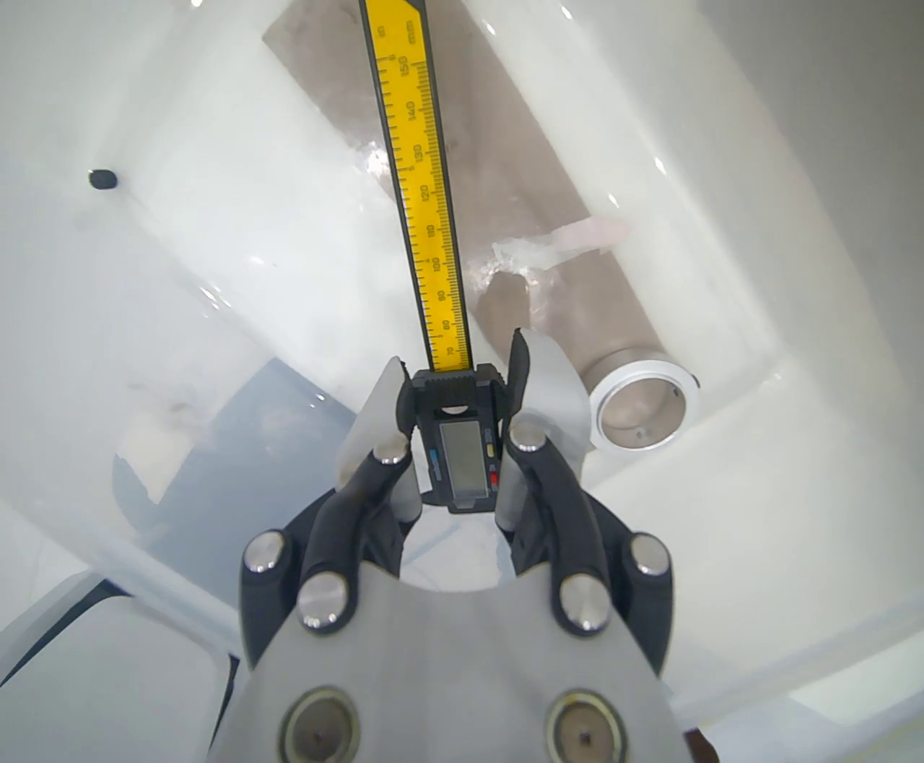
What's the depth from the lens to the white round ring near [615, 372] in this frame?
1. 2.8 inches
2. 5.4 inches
2. 5.4 inches
